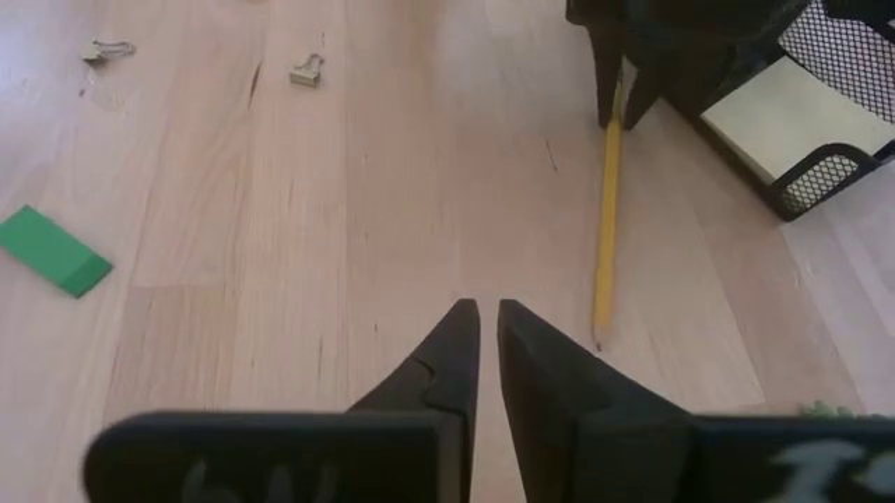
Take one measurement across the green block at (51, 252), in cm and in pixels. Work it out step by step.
Actual size: about 2.1 cm
Edge pixels: (37, 273), (67, 231)
Size in the image = sqrt((67 - 37)^2 + (273 - 231)^2) = 52 px
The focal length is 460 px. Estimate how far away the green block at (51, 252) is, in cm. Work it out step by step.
Distance from the camera = focal length * actual size / size in the image = 460 * 2.1 / 52 = 18.6 cm
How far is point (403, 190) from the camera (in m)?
0.23
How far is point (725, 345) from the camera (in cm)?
21.6
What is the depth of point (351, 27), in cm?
28.4
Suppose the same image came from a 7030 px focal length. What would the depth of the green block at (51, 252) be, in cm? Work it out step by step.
Distance from the camera = focal length * actual size / size in the image = 7030 * 2.1 / 52 = 283.9 cm
